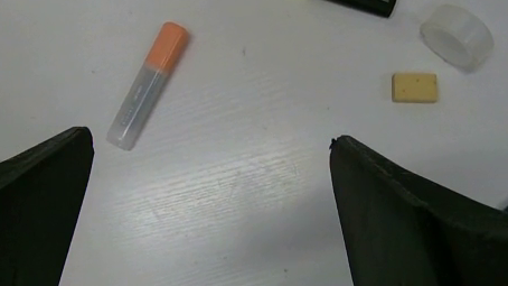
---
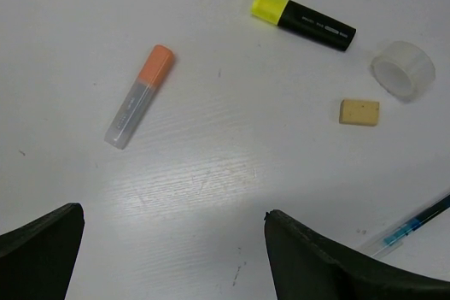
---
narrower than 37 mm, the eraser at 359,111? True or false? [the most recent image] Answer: true
